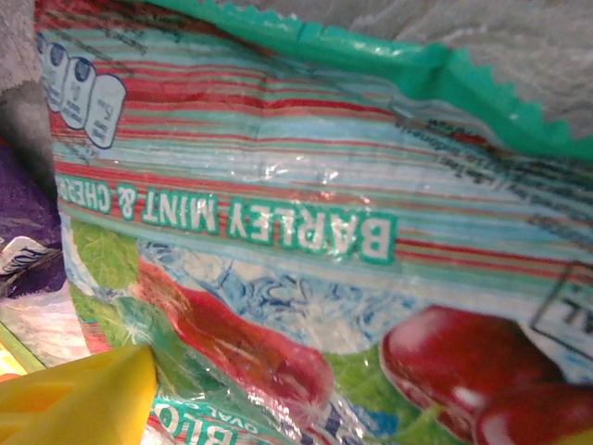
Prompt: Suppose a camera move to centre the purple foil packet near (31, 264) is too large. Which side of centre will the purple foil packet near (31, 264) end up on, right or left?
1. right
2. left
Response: 1

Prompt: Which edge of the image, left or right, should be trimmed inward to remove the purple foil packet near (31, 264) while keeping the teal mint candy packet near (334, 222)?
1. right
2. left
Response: 2

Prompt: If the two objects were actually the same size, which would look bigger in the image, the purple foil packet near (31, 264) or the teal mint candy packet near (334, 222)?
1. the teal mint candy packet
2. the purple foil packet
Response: 1

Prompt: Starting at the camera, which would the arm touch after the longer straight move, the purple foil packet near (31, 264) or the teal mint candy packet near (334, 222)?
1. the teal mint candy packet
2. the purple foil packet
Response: 2

